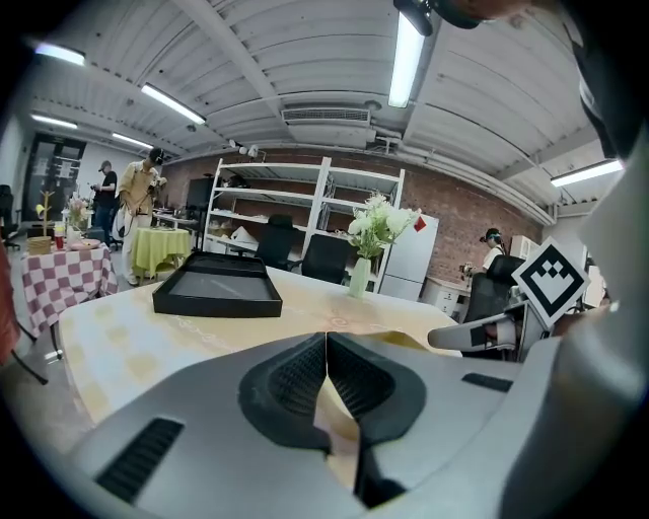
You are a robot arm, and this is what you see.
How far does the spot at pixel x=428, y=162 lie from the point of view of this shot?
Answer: 1.82m
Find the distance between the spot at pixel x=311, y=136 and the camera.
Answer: 2.08m
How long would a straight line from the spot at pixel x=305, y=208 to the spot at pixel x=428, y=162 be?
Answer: 2.09m
